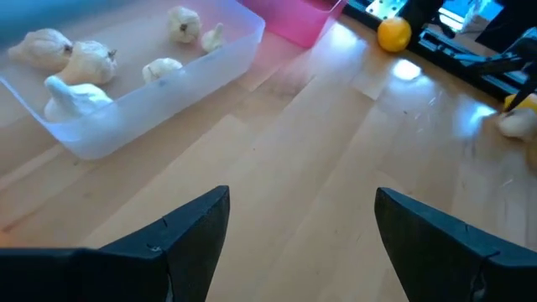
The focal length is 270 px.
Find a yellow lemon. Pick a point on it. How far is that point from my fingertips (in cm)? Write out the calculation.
Where the fingertips would meet: pixel (296, 201), depth ≈ 11.0 cm
Yellow lemon: pixel (394, 32), depth ≈ 46.2 cm
Forward = object depth - fingertip depth = 46.2 - 11.0 = 35.2 cm
Right of the fingertips ≈ 20.2 cm
Down from the fingertips ≈ -22.7 cm
Total distance = sqrt(forward^2 + right^2 + down^2) = sqrt(35.2^2 + 20.2^2 + (-22.7)^2) = 46.5 cm
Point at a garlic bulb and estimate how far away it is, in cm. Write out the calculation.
Location: (44, 50)
Opposite edges: (35, 66), (46, 28)
Apparent size = sqrt((46 - 35)^2 + (66 - 28)^2) = 40 px
True size ≈ 4.1 cm
Depth = focal length * true size / apparent size = 270 * 4.1 / 40 = 27.7 cm
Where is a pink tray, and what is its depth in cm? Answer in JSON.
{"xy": [299, 19], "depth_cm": 40.2}
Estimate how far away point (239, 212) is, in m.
0.264
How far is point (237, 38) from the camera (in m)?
0.362
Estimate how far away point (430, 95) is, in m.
0.445
